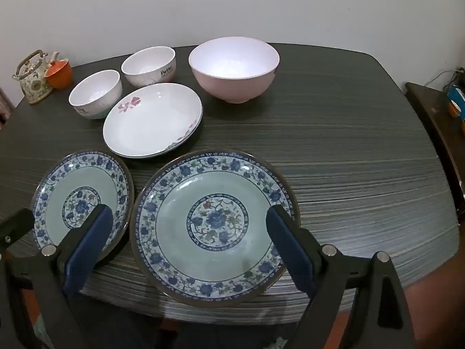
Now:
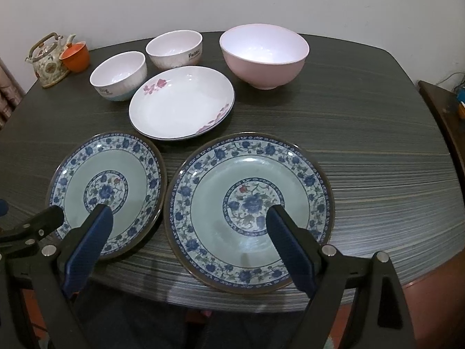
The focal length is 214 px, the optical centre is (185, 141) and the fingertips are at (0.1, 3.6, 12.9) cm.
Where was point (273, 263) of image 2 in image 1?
[235, 278]
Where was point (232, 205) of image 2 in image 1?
[196, 220]
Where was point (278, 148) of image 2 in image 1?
[243, 164]
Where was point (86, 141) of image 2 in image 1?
[64, 158]
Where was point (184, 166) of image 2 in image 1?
[150, 183]
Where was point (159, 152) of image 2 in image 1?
[128, 170]
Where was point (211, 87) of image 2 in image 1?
[180, 104]
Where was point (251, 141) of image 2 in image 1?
[216, 158]
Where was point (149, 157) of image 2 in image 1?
[119, 174]
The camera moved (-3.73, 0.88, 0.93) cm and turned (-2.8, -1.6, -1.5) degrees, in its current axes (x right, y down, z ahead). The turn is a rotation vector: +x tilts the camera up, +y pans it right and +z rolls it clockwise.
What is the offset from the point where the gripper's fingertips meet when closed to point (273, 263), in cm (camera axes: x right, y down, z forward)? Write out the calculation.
In image 1: (235, 278)
Lens distortion: too large to triangulate
Depth by eye: about 18.1 cm
Right of the camera: about 9.1 cm
Down from the camera: about 12.7 cm
From the fingertips = (right, down, depth) - fingertips = (9.1, 12.7, 18.1) - (0.1, 3.6, 12.9) = (9.0, 9.1, 5.2) cm
Would the fingertips close on that exact spot? no
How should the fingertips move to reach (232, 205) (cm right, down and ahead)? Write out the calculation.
In image 1: (196, 220)
Lens distortion: too large to triangulate
Depth by eye: about 23.4 cm
Right of the camera: about 5.4 cm
Down from the camera: about 7.4 cm
From the fingertips = (right, down, depth) - fingertips = (5.4, 7.4, 23.4) - (0.1, 3.6, 12.9) = (5.3, 3.8, 10.5) cm
Would the fingertips close on that exact spot? no
